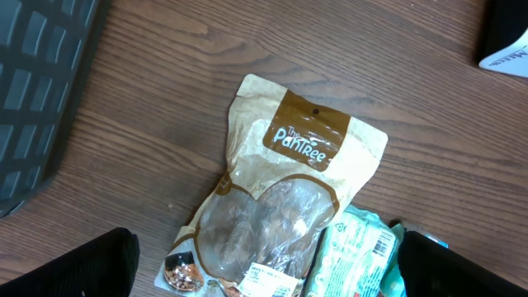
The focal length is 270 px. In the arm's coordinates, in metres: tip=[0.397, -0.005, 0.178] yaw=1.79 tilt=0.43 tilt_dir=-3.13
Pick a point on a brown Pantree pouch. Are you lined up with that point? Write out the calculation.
Brown Pantree pouch: at (305, 151)
Spot straight below the gripper: (248, 180)
Gap right in the picture ≈ 0.053 m
Gap up in the picture ≈ 0.026 m
Picture right, in the arm's axes = (cos(yaw), sin(yaw)) = (cos(1.79), sin(1.79)) = (-0.217, 0.976)
Picture up, in the arm's axes = (-sin(yaw), cos(yaw)) = (-0.976, -0.217)
Move = gap right * picture right + gap up * picture up = 0.053 * (-0.217, 0.976) + 0.026 * (-0.976, -0.217) = (-0.037, 0.046) m
New position = tip + move = (0.397, -0.005) + (-0.037, 0.046) = (0.360, 0.041) m
Length of the move = sqrt((-0.037)^2 + 0.046^2) = 0.059 m
Lined up (within 0.02 m)? 0.059 >= 0.02, so no
